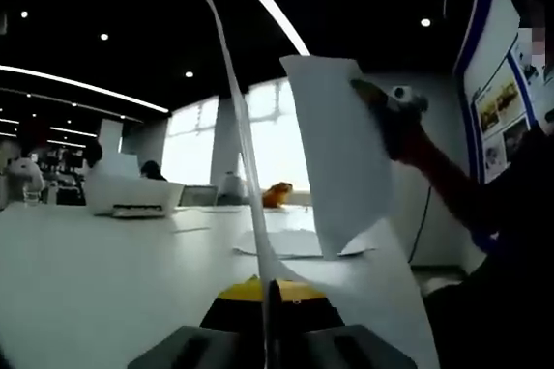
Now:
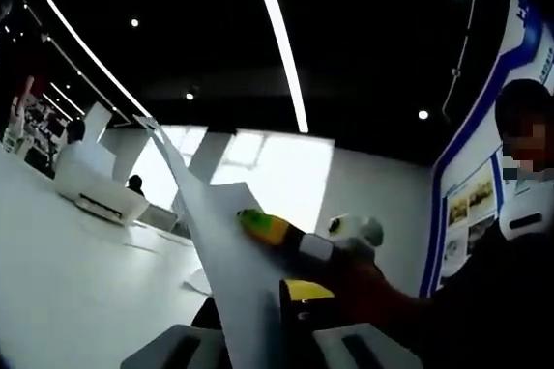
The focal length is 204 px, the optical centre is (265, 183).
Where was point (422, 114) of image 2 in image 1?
[424, 22]
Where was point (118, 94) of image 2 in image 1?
[121, 102]
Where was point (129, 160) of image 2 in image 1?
[153, 153]
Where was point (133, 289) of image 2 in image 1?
[184, 272]
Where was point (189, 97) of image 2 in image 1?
[189, 74]
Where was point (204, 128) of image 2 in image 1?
[216, 98]
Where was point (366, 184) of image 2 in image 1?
hidden
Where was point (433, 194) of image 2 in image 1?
[461, 102]
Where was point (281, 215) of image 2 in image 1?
hidden
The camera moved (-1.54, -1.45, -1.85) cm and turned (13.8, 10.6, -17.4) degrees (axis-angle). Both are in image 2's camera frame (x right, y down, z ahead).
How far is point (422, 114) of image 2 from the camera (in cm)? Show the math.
Match in image 1: (424, 22)
Lens distortion: too large to triangulate
Depth ≈ 161.9 cm
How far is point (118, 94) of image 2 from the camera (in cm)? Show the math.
Match in image 1: (121, 102)
Lens distortion: too large to triangulate
Depth ≈ 373.5 cm
